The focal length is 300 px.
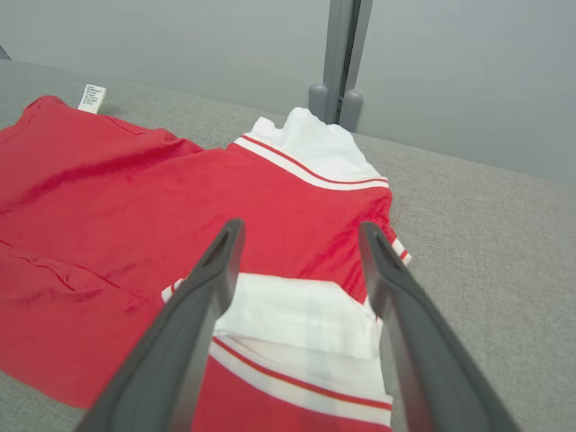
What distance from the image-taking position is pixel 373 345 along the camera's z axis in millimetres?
176

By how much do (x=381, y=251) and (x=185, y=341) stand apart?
59 mm

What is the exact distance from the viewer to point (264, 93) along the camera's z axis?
0.61 metres

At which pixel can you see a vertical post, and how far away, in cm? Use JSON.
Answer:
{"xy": [342, 54], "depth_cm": 49.9}

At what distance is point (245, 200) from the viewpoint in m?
0.26

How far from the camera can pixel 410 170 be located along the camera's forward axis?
0.29m

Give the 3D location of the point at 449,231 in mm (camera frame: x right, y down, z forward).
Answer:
(138, 13, 240)

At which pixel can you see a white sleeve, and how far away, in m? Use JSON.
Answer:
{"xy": [293, 312], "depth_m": 0.185}

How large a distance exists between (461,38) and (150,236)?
49.2cm

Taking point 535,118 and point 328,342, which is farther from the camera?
point 535,118

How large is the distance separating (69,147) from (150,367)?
316 millimetres

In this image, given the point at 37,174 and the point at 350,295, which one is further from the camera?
the point at 37,174

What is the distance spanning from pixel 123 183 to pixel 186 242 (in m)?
0.09

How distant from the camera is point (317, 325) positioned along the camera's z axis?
7.14 inches

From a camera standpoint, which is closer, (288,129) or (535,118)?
(288,129)

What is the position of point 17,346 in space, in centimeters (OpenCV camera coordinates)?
(-17.9, 8.6, 19.4)

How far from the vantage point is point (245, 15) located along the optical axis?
500mm

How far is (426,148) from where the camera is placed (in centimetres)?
58.2

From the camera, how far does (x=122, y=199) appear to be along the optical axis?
25.7 cm
